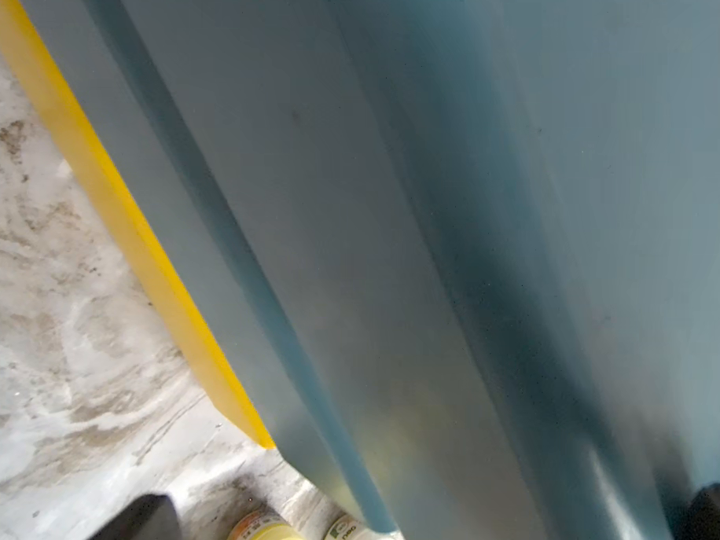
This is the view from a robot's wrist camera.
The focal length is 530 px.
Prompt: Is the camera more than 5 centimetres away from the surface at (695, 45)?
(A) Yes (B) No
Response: (A) Yes

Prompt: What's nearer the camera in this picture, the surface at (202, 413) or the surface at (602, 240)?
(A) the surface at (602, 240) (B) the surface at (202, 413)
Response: (A) the surface at (602, 240)

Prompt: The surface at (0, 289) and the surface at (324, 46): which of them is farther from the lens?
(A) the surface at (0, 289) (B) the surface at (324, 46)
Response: (A) the surface at (0, 289)

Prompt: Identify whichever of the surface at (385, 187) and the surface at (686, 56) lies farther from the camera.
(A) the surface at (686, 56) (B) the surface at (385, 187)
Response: (A) the surface at (686, 56)

